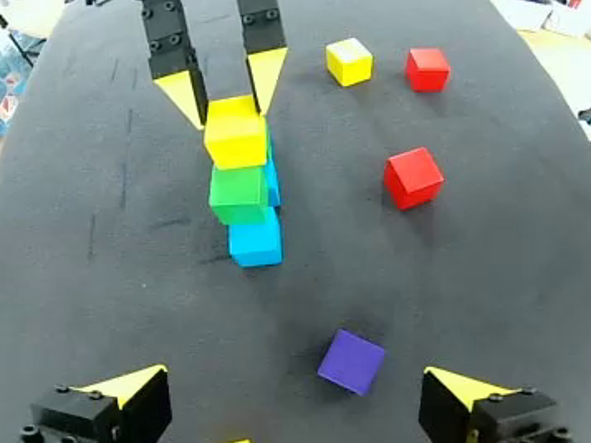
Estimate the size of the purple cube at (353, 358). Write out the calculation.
True size: about 3.2 cm
Endpoints: (339, 386), (364, 337)
Size in the image = sqrt((364 - 339)^2 + (386 - 337)^2) = 55 px
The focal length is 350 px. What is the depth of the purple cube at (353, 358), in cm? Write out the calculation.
Depth = focal length * true size / size in the image = 350 * 3.2 / 55 = 20.4 cm
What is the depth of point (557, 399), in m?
0.188
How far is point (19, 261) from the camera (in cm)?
26.7
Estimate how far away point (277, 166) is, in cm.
27.1
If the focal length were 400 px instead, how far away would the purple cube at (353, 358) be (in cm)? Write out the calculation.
Depth = focal length * true size / size in the image = 400 * 3.2 / 55 = 23.3 cm
